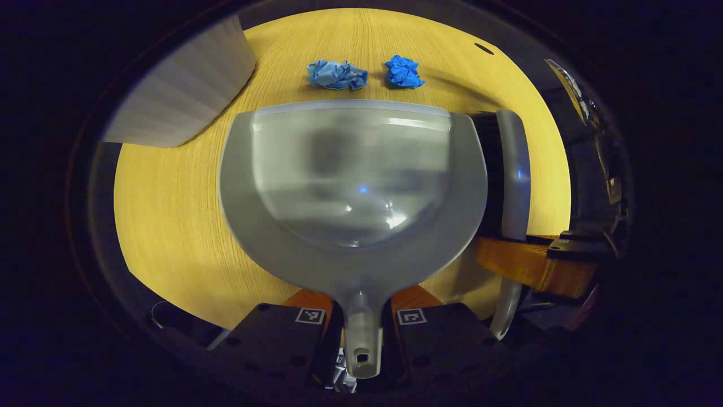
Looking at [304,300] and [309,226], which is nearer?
[304,300]

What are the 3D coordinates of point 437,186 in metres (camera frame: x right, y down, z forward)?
(0.069, -0.021, 0.153)

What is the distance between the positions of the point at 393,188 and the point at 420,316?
4.47 inches

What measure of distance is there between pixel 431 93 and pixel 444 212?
0.513ft

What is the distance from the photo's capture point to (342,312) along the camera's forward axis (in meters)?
0.093

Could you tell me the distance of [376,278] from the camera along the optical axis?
0.383 feet

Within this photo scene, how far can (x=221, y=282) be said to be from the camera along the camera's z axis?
0.150 meters

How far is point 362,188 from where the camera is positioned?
0.491ft

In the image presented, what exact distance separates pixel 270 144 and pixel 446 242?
0.175 metres

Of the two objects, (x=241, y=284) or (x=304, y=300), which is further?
(x=241, y=284)

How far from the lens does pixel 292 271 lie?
0.113 meters

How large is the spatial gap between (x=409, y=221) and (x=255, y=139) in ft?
0.538

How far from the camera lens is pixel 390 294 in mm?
101

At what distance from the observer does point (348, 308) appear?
0.313ft

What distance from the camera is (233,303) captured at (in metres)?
0.154

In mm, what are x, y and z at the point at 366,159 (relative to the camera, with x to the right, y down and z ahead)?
(5, -45, 148)

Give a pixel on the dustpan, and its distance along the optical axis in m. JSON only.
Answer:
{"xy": [353, 186], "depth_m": 0.149}

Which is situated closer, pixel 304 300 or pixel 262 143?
pixel 304 300
